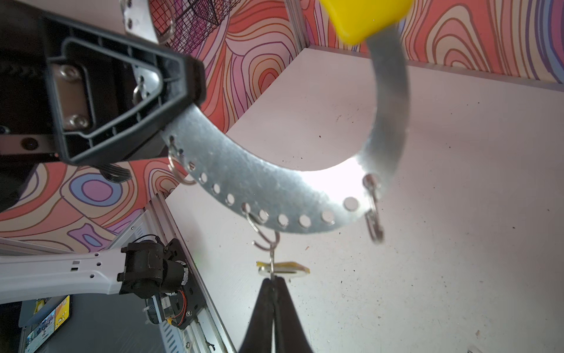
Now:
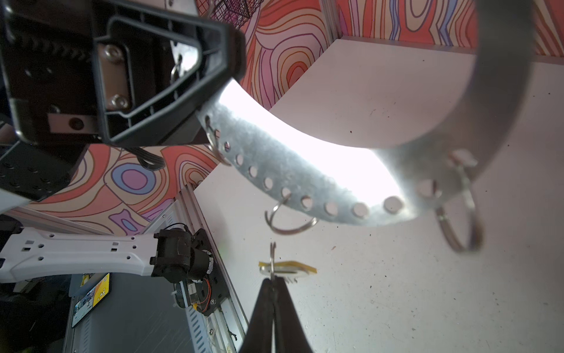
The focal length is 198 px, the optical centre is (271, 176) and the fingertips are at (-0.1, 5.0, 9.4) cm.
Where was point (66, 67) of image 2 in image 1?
[15, 84]
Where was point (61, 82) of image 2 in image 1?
[10, 101]
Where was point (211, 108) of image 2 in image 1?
[175, 129]
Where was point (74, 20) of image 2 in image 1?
[24, 40]
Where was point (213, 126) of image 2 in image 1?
[177, 145]
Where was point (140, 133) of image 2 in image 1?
[102, 153]
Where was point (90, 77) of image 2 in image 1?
[43, 95]
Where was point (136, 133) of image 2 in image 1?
[98, 152]
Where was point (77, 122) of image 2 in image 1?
[31, 142]
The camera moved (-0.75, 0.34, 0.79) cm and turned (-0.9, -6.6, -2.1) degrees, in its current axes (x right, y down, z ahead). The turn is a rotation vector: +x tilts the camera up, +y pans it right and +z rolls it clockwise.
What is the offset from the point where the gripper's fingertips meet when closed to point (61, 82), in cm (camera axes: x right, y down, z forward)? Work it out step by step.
Match in image 1: (10, 101)
Lens distortion: small, but non-square pixels can throw off triangulation
Estimated depth ≈ 9.8 cm
Right of the camera ≈ -10.4 cm
Down from the camera ≈ -4.3 cm
From the fingertips = (right, down, depth) − fingertips = (-10.4, -4.3, 9.8) − (-0.1, 5.0, 9.4) = (-10.3, -9.3, 0.4) cm
Is that point where the fingertips would close? no
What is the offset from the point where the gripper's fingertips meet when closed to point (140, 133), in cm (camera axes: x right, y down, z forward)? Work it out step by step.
Match in image 1: (102, 153)
Lens distortion: small, but non-square pixels can throw off triangulation
Estimated depth ≈ 9.5 cm
Right of the camera ≈ -6.3 cm
Down from the camera ≈ -1.9 cm
From the fingertips = (right, down, depth) − fingertips = (-6.3, -1.9, 9.5) − (-0.1, 5.0, 9.4) = (-6.2, -6.9, 0.1) cm
Is that point where the fingertips would close? no
